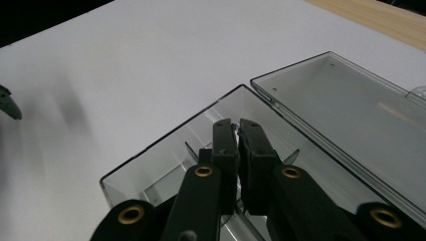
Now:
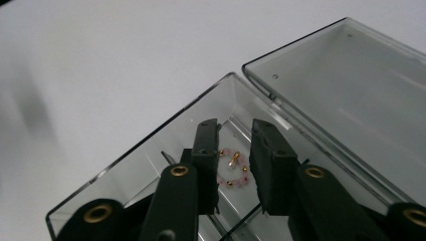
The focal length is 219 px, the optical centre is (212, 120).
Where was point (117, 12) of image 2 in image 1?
[144, 37]
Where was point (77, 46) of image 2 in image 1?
[110, 62]
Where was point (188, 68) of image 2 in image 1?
[204, 83]
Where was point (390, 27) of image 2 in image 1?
[363, 60]
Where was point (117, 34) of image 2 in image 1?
[144, 54]
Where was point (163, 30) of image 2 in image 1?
[183, 53]
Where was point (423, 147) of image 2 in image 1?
[385, 147]
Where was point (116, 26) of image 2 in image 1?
[143, 48]
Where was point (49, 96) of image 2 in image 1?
[86, 100]
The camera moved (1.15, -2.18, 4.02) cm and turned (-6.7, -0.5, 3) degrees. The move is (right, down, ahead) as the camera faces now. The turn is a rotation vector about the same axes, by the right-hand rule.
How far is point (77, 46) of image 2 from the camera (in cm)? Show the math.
Match in image 1: (110, 62)
Lens distortion: small
Corrected for the turn = (110, 62) rotated by (6.7, 0.5, -3) degrees = (105, 40)
Parallax in x = 105 - 77 = 28 px
Pixels from centre = 105 - 212 = -107 px
Depth = (focal length * move right - pixels from centre * move ahead) / parallax = (219 * 1.15 - (-107) * 4.02) / 28 = (251.85 - (-430.14)) / 28 = 681.99 / 28 = 24.4 cm
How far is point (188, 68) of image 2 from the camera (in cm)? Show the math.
Match in image 1: (204, 83)
Lens distortion: small
Corrected for the turn = (204, 83) rotated by (6.7, 0.5, -3) degrees = (203, 56)
Parallax in x = 203 - 188 = 15 px
Pixels from centre = 203 - 212 = -9 px
Depth = (focal length * move right - pixels from centre * move ahead) / parallax = (219 * 1.15 - (-9) * 4.02) / 15 = (251.85 - (-36.18)) / 15 = 288.03 / 15 = 19.2 cm
